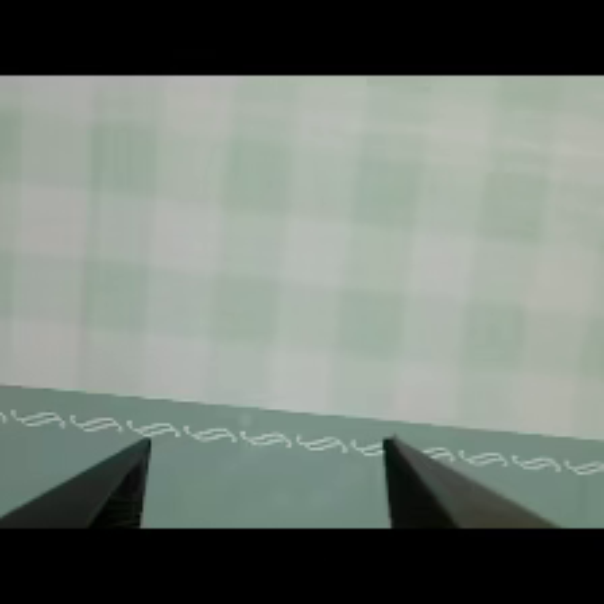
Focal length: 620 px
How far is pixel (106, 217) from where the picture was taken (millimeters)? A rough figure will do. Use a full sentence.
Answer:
Seen from the camera, pixel (106, 217) lies at a depth of 388 mm.
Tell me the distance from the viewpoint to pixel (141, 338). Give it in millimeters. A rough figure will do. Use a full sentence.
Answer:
The z-distance from the camera to pixel (141, 338) is 400 mm.
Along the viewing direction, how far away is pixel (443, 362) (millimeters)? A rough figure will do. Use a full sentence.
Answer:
The camera sees pixel (443, 362) at a depth of 413 mm.
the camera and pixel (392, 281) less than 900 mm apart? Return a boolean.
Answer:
True
